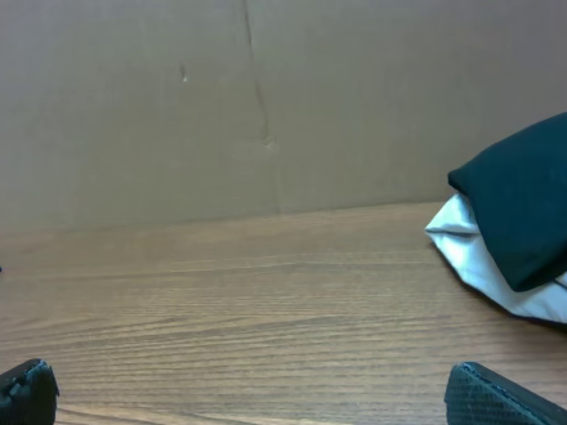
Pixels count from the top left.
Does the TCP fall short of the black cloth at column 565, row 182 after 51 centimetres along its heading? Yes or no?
no
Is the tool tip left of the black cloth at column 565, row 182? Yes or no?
yes
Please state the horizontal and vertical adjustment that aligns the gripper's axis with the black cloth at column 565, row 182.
22.4 centimetres right, then 2.1 centimetres down
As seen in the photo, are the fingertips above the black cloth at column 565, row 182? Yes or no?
no
